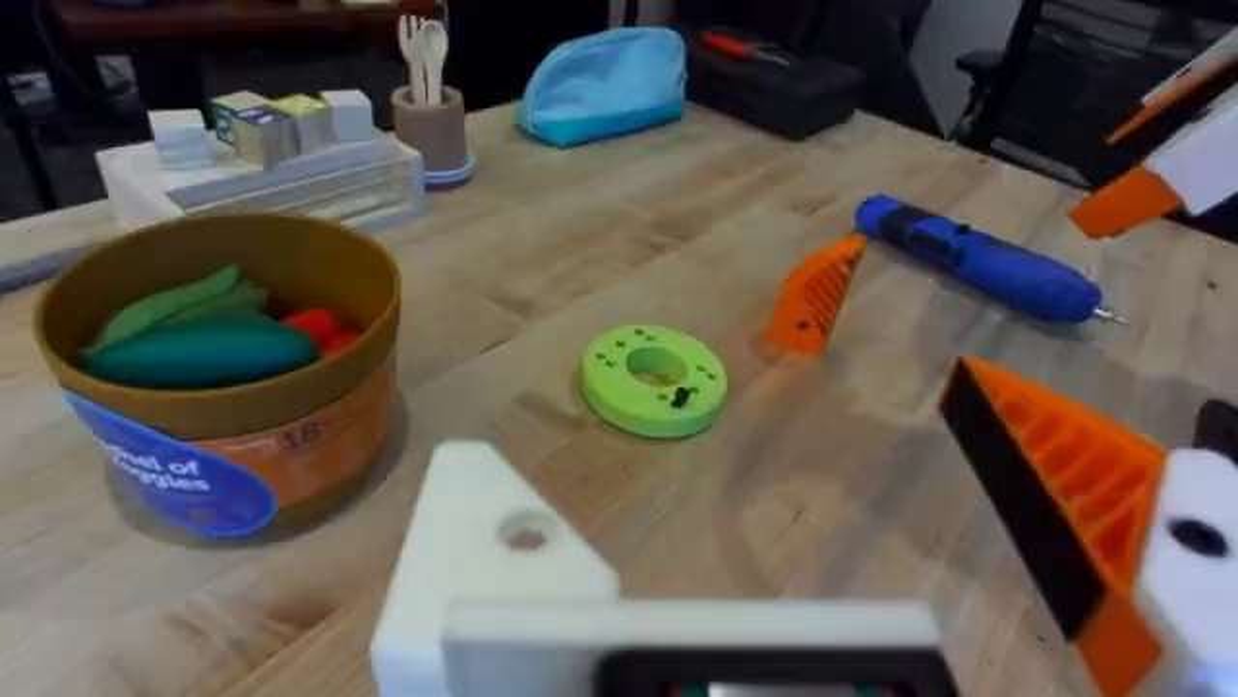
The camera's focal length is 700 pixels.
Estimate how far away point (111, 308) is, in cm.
31.5
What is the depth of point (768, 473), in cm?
39.5
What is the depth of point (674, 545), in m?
0.35
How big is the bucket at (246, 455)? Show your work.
Physical size: about 15.3 cm
Edges: (217, 215), (217, 537)
Apparent size = 537 - 215 = 322 px
